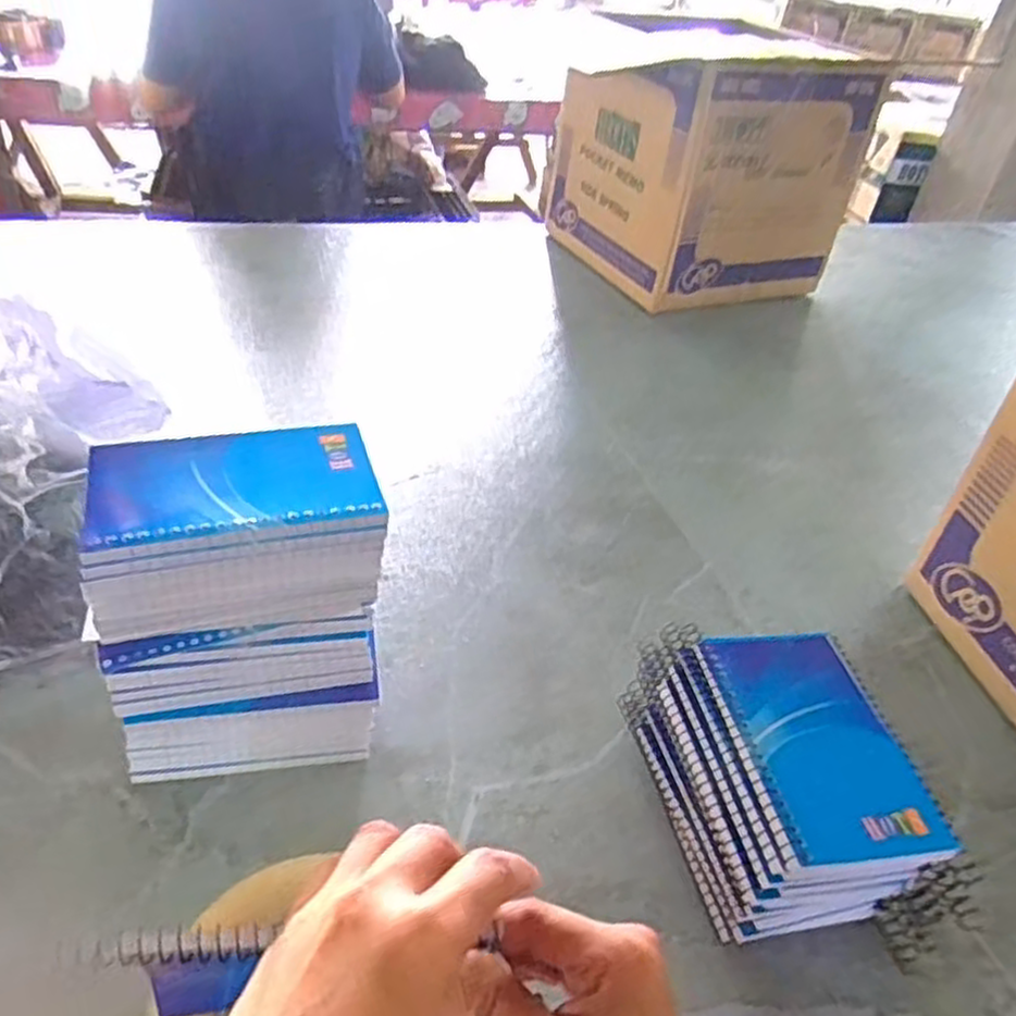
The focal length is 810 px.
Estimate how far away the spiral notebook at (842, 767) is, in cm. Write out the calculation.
Edge pixels: (697, 644), (958, 849)
Physical size ≈ 16.4 cm
Size in pixels = √((958 - 697)² + (849 - 644)²) = 332 px
Depth = focal length × physical size / size in pixels = 810 × 16.4 / 332 = 40.0 cm
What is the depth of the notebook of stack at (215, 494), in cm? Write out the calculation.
Edge pixels: (84, 510), (373, 471)
Physical size ≈ 14.0 cm
Size in pixels = √((373 - 84)² + (510 - 471)²) = 292 px
Depth = focal length × physical size / size in pixels = 810 × 14.0 / 292 = 38.8 cm
